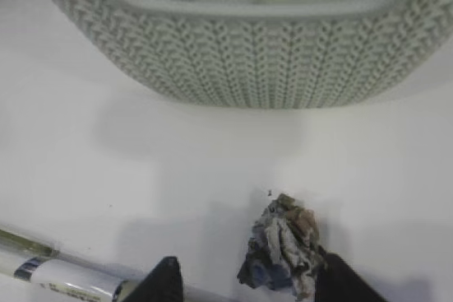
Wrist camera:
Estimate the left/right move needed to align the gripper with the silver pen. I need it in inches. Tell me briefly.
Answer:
My estimate is 3 inches to the left.
